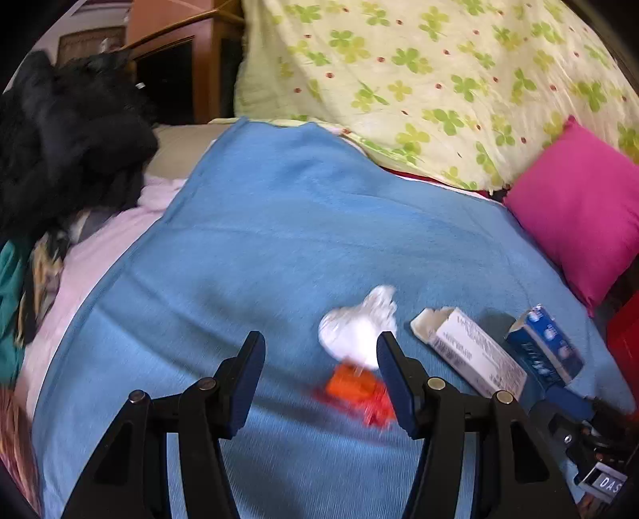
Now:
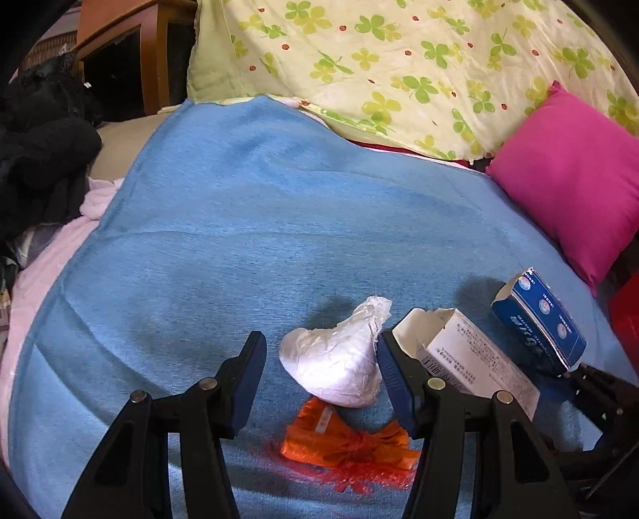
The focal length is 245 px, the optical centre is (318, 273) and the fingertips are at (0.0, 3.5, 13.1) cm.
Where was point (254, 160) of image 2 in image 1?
[304, 180]
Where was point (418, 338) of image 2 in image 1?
[429, 327]
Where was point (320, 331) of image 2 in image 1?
[355, 313]
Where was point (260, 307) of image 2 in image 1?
[314, 292]
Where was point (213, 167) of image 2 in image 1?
[269, 181]
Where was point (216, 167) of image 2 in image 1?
[271, 182]
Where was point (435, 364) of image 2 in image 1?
[442, 344]
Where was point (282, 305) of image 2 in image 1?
[331, 292]
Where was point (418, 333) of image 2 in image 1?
[429, 325]
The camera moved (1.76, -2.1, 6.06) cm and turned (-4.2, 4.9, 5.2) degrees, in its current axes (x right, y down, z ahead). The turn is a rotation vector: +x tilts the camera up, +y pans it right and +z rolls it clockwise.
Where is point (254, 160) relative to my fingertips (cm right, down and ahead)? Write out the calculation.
Match in image 1: (304, 180)
Lens distortion: too large to triangulate
Depth by eye ~ 29.3 cm
Right of the camera ~ -8.4 cm
Down from the camera ~ -15.0 cm
From the fingertips = (right, down, depth) - fingertips = (-8.4, -15.0, 29.3) - (0.0, 3.5, 13.1) = (-8.4, -18.5, 16.2) cm
Would the fingertips close on that exact spot? no
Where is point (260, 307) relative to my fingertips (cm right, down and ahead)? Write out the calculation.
Match in image 1: (314, 292)
Lens distortion: small
With the camera's turn undone = (314, 292) rotated by (4.2, -4.9, -5.2) degrees = (294, 275)
Disparity in x = 294 - 260 = 34 px
Pixels from centre = 294 - 318 = -24 px
Depth = (focal length * move right - pixels from centre * move ahead) / disparity = (245 * 1.76 - (-24) * 6.06) / 34 = (431.2 - (-145.44)) / 34 = 576.64 / 34 = 17.0 cm
Right of the camera = (x - centre x) * depth / focal length = (260 - 318) * 17.0 / 245 = -4.0 cm
Down from the camera = (y - centre y) * depth / focal length = (307 - 273) * 17.0 / 245 = 2.4 cm
From the fingertips = (right, down, depth) - fingertips = (-4.0, 2.4, 17.0) - (0.0, 3.5, 13.1) = (-4.0, -1.1, 3.9) cm
Would the fingertips close on that exact spot? no
